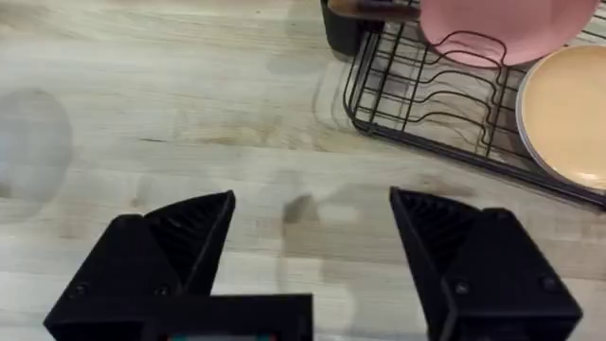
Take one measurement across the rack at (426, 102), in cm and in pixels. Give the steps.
Actual span ~ 14.7 cm
Edge pixels: (470, 163), (506, 51)
Span in the image = sqrt((506 - 470)**2 + (163 - 51)**2) = 118 px
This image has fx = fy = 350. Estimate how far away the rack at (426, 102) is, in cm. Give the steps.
Distance from the camera = focal length * actual span / span in the image = 350 * 14.7 / 118 = 43.6 cm
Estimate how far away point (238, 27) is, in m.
0.49
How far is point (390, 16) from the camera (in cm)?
26.6
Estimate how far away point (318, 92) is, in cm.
46.9
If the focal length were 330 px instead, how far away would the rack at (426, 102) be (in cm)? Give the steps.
Distance from the camera = focal length * actual span / span in the image = 330 * 14.7 / 118 = 41.1 cm
